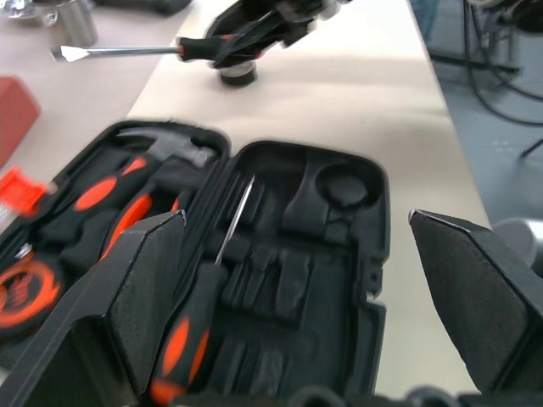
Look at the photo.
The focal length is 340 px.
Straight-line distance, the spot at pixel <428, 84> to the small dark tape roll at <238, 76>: 242 millimeters.
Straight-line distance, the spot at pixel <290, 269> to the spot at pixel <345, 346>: 61 millimeters.
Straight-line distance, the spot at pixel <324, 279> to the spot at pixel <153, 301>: 180 millimeters.
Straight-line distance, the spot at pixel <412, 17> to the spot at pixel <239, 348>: 591 millimeters.
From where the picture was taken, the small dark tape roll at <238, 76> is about 426 millimeters away.
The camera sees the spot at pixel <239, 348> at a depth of 209 millimeters.
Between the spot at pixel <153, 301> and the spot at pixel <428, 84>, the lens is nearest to the spot at pixel <153, 301>.
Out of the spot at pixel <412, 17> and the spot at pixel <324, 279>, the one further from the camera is the spot at pixel <412, 17>.
